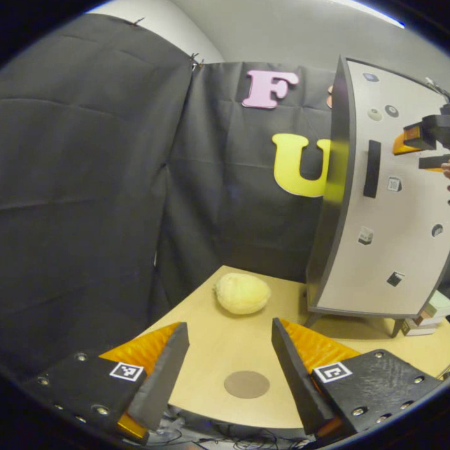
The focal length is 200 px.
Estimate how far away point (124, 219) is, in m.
0.80
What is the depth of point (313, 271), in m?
0.62
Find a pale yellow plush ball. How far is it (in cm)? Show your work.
Location: (241, 289)
Edges: (215, 291), (270, 296)
Span in pixels = sqrt((270 - 215)^2 + (296 - 291)^2) = 55 px
Actual span ≈ 18.3 cm
Depth = focal length * actual span / span in pixels = 200 * 18.3 / 55 = 66.5 cm
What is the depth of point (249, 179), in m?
0.92
